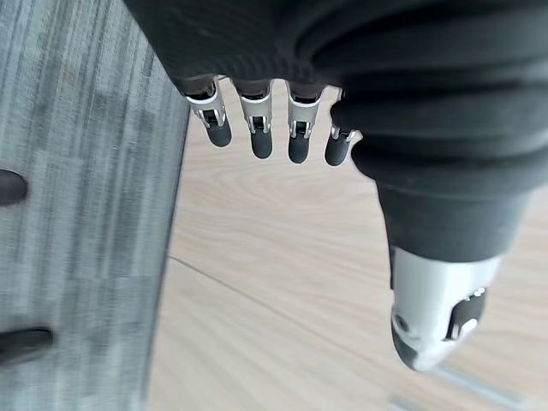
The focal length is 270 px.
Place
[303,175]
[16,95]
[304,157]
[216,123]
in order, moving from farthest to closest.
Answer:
[16,95], [303,175], [304,157], [216,123]

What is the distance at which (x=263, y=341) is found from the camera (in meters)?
0.442

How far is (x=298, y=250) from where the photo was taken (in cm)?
40.4

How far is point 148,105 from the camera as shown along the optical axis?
64.1cm

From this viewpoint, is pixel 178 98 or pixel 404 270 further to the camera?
pixel 178 98

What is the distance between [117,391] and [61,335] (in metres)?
0.220

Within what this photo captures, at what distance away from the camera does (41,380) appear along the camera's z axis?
0.558m

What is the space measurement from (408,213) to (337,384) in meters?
0.355

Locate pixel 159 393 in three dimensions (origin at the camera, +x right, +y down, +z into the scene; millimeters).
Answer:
(-284, 410, 639)

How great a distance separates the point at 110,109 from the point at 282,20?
675 millimetres

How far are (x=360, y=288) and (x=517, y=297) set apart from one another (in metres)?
0.146

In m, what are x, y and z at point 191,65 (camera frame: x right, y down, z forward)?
(-0.028, -0.049, 0.085)

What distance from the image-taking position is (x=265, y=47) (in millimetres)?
68

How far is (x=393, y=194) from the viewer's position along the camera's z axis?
68 mm

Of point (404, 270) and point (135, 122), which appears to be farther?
point (135, 122)

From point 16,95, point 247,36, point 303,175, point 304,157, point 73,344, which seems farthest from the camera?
point 73,344

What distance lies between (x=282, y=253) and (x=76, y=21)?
609 mm

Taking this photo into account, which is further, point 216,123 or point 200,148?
point 200,148

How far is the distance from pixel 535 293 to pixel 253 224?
367 mm

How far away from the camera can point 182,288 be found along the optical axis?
0.621 meters

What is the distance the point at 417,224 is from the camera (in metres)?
0.066

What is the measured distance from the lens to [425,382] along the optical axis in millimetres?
274

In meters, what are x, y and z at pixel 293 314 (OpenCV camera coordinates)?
(0.020, 0.141, 0.402)
